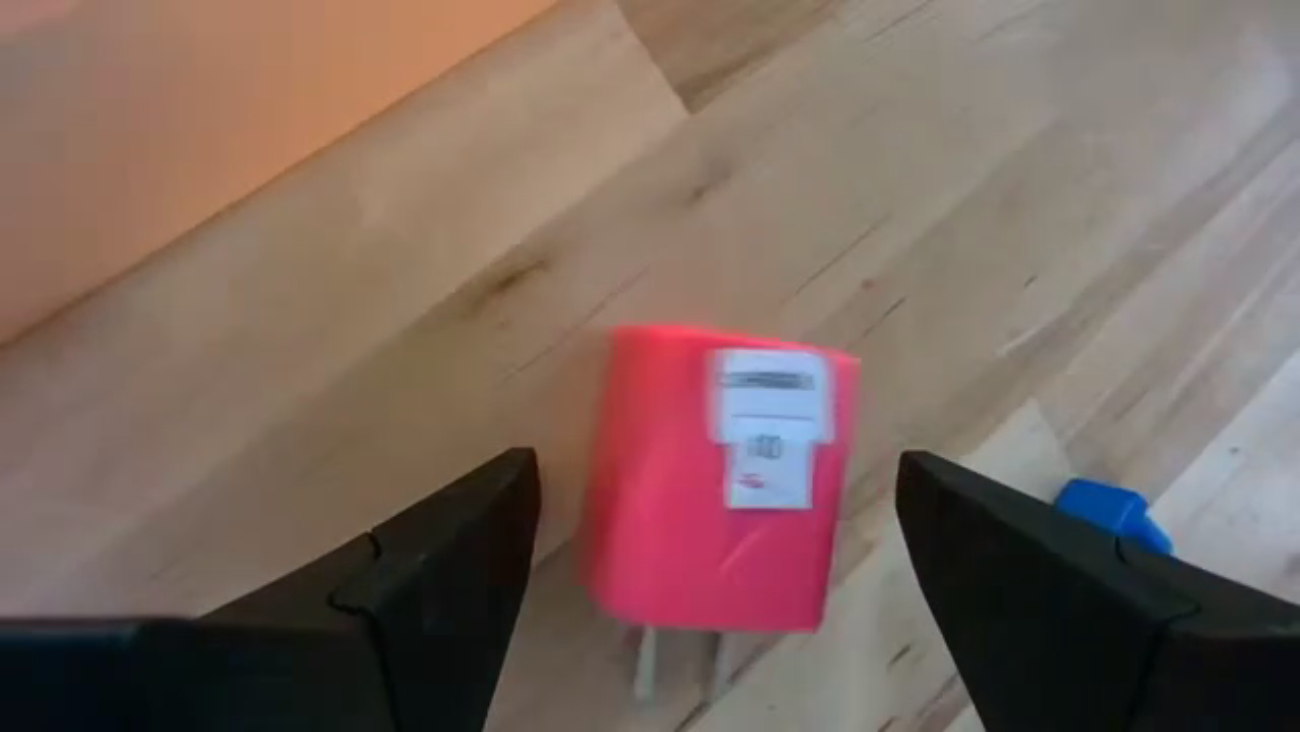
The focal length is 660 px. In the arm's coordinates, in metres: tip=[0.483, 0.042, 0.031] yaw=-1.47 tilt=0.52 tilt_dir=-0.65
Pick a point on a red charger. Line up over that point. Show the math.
Red charger: pixel (724, 436)
Spot straight below the gripper: (715, 487)
Gap right in the image ≈ -0.011 m
Gap up in the image ≈ 0.010 m
Image right, in the arm's axes = (cos(yaw), sin(yaw)) = (cos(-1.47), sin(-1.47)) = (0.101, -0.995)
Image up, in the arm's axes = (-sin(yaw), cos(yaw)) = (0.995, 0.101)
Move = gap right · image right + gap up · image up = -0.011 · (0.101, -0.995) + 0.010 · (0.995, 0.101) = (0.009, 0.012) m
Target = tip + move = (0.483, 0.042) + (0.009, 0.012) = (0.492, 0.054) m
Length of the move = √(0.009² + 0.012²) = 0.015 m
Lined up before moving (within 0.02 m)? 0.015 < 0.02, so yes
